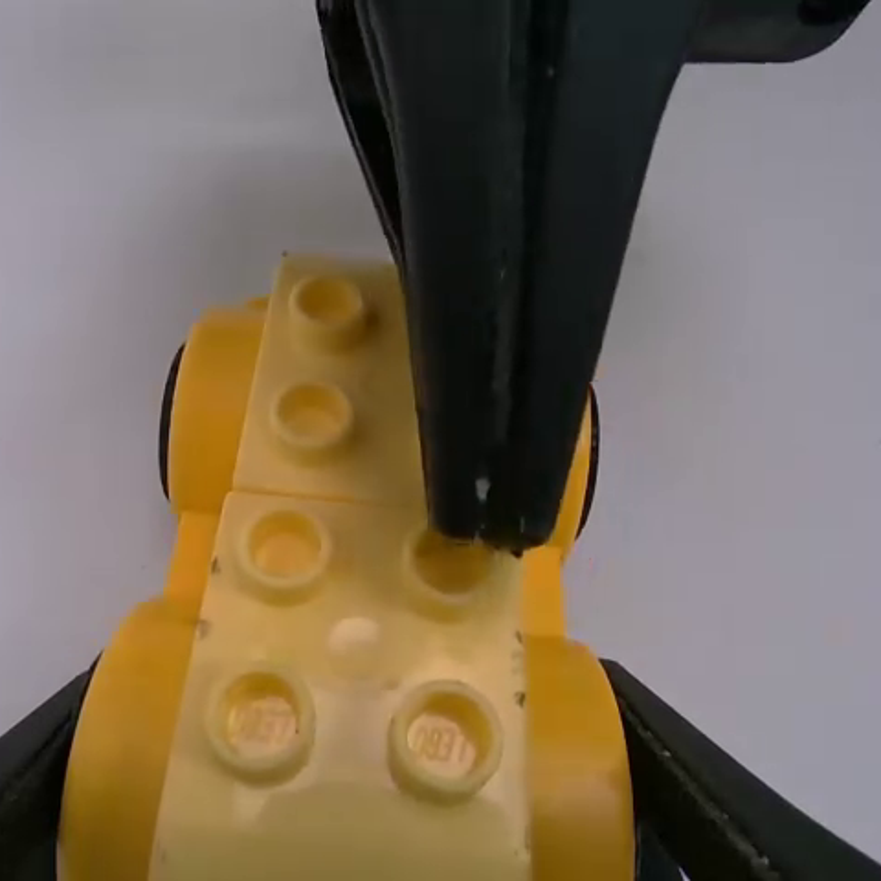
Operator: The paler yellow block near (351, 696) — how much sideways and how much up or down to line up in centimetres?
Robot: 0.0 centimetres to the right, 2.4 centimetres up
